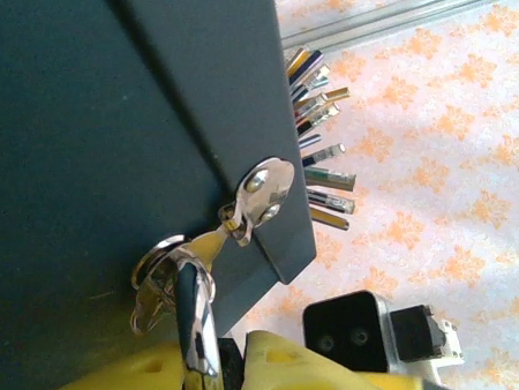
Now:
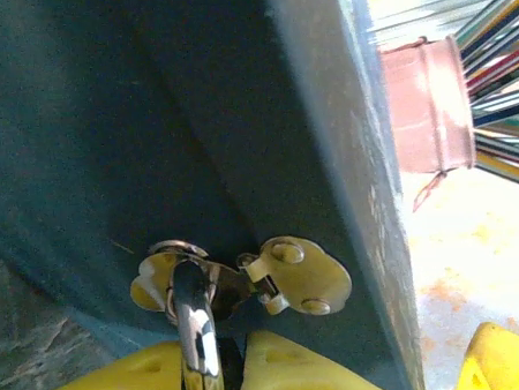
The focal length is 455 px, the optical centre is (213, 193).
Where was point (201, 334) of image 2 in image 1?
moved
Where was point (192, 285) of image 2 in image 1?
moved
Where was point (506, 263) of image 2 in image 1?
[337, 276]
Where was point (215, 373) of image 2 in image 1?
moved
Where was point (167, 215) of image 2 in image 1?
moved
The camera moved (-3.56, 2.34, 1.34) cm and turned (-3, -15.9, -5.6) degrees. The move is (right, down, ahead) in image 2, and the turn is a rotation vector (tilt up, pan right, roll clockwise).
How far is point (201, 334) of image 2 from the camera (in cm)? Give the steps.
In image 1: it moved, so can't triangulate
Depth ~ 6.9 cm
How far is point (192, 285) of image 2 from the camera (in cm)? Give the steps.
In image 1: it moved, so can't triangulate
Depth ~ 7.2 cm
